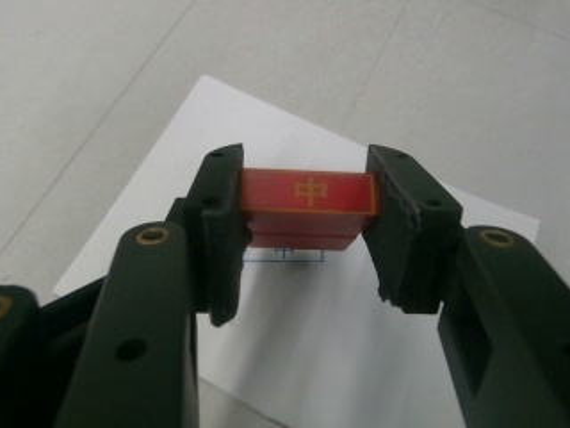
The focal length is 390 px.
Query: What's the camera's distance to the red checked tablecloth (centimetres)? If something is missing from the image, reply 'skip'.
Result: skip
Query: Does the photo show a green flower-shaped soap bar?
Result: Nope.
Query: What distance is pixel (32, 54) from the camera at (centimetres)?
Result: 17.2
